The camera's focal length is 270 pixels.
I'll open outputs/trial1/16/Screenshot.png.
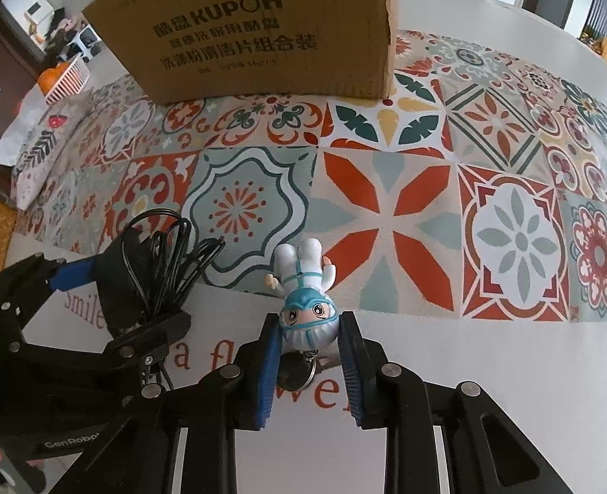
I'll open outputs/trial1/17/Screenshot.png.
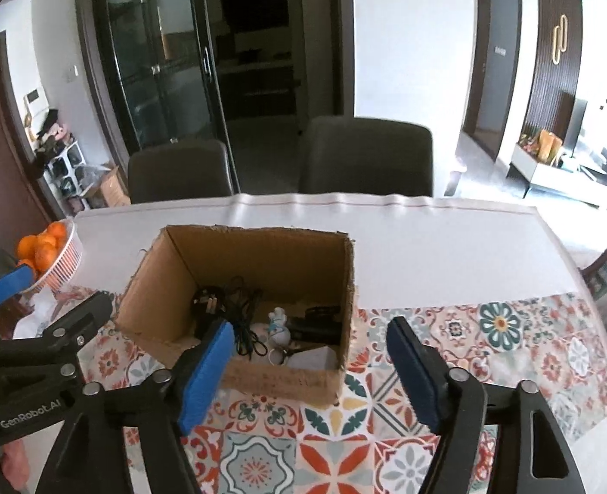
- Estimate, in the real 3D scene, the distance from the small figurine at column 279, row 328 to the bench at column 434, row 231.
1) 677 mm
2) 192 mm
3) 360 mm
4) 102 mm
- 3)
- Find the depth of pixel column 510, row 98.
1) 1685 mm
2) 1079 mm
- 1)
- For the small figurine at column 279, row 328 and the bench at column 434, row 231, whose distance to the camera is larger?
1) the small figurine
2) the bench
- 2)
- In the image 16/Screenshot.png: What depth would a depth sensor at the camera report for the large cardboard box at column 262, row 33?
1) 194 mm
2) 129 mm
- 2)
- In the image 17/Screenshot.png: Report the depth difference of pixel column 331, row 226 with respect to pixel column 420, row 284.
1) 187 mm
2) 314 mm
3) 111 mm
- 3)
